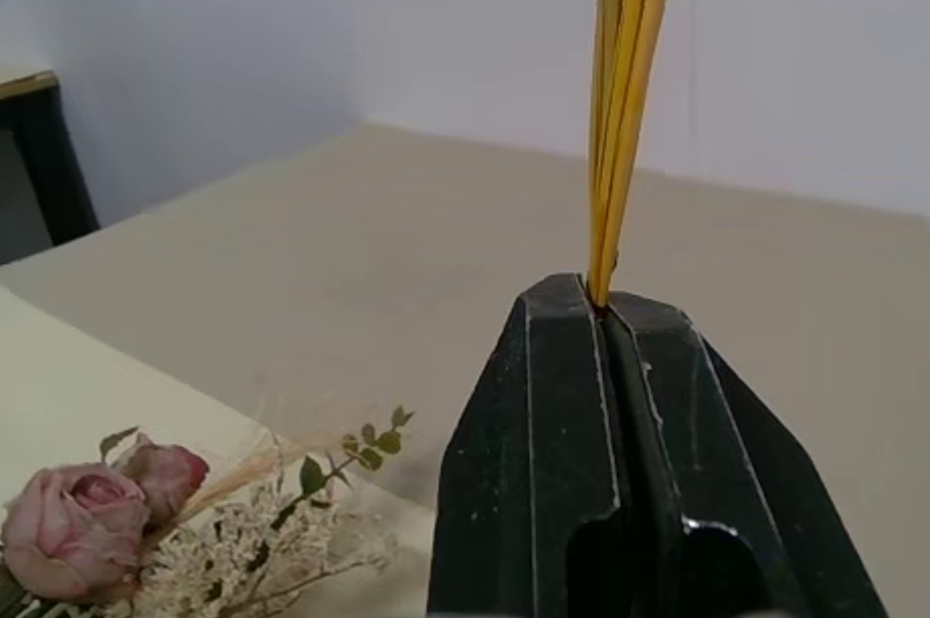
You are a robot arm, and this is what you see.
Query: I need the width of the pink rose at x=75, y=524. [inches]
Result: I'd put it at 1.7 inches.
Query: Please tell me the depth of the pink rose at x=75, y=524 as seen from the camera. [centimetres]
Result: I'd estimate 25.0 centimetres.
